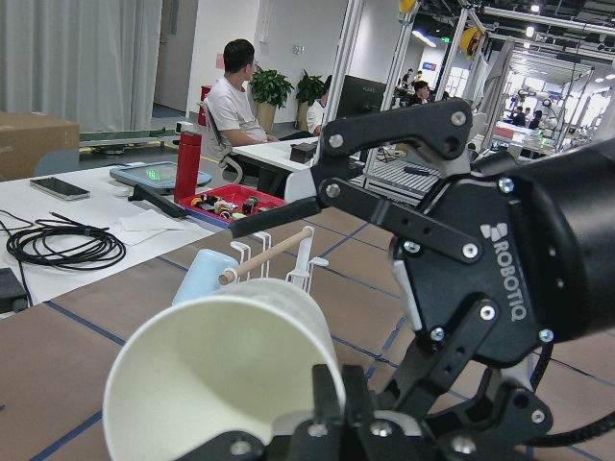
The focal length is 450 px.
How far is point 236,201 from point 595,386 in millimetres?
1095

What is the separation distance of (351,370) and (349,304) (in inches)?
28.96

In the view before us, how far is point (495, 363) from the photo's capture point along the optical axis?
0.609 ft

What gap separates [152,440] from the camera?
16.9cm

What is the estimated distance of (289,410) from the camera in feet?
0.661

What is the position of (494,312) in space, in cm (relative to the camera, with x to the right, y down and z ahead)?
(7.4, 3.2, 17.8)

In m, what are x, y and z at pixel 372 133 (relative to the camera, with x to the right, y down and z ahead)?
(0.025, -0.039, 0.176)

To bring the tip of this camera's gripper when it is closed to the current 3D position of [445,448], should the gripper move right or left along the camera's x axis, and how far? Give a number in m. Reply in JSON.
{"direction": "right", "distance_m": 0.020}

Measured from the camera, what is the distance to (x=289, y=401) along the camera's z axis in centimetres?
20.3

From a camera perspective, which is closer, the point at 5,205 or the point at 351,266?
the point at 351,266

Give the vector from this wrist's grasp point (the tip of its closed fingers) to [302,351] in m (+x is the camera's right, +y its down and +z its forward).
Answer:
(-0.016, -0.003, 0.044)

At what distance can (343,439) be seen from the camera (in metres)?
0.126

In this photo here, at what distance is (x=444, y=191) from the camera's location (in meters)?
0.180

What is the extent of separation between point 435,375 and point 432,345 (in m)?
0.012

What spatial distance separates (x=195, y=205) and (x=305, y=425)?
1261 mm

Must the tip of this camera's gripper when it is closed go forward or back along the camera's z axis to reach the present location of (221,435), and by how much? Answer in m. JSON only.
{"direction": "back", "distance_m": 0.052}

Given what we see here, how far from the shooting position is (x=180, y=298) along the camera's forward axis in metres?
0.586

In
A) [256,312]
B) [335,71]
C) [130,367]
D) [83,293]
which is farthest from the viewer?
[335,71]

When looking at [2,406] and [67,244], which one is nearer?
[2,406]

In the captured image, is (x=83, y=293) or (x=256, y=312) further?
(x=83, y=293)

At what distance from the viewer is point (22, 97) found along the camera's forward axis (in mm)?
3465

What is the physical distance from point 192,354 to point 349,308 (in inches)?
26.97

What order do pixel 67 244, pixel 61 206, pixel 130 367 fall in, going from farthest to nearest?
1. pixel 61 206
2. pixel 67 244
3. pixel 130 367

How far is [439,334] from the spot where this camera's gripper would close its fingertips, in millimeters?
49

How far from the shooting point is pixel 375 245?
47.50 inches

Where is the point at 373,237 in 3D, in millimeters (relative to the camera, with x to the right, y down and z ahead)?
(179, 15, 1262)

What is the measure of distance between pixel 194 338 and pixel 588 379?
2.819 feet
